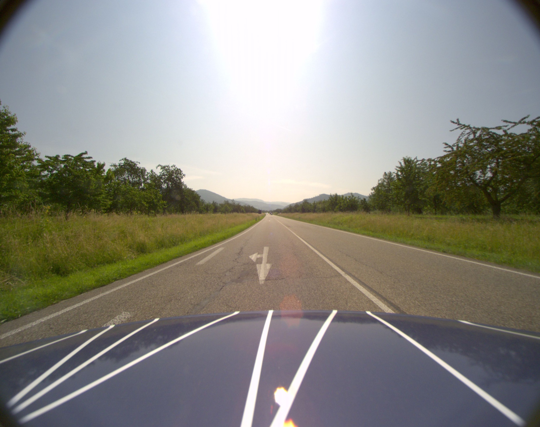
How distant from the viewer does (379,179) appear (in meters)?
50.4

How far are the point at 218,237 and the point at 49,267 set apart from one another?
309 inches

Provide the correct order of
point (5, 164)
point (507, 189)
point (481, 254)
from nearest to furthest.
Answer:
point (481, 254) < point (5, 164) < point (507, 189)

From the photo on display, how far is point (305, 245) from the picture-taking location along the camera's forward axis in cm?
986

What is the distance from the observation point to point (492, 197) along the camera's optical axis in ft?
61.6

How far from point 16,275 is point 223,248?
6.20 meters

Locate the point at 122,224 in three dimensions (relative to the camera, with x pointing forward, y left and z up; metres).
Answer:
(9.29, 7.29, -0.45)

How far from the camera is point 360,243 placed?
1035 cm

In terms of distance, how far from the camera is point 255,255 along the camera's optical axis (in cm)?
763

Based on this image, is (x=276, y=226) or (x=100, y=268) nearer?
(x=100, y=268)

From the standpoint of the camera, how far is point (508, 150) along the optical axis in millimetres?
15382

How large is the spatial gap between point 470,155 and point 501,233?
13.2 meters

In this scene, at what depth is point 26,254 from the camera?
4.98 m

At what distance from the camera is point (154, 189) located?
32.3 meters

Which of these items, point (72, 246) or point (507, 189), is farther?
point (507, 189)

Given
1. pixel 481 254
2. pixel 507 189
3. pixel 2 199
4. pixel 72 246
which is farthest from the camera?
pixel 507 189

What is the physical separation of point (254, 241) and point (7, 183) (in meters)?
12.1

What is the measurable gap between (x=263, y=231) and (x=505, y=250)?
562 inches

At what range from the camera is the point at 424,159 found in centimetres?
1874

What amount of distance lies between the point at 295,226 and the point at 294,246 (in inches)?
558

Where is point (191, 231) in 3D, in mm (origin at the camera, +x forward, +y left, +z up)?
(13280, 5533, -1097)

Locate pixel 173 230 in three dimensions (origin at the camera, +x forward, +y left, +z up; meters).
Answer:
(10.79, 5.55, -0.87)

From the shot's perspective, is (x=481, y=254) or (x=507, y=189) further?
(x=507, y=189)
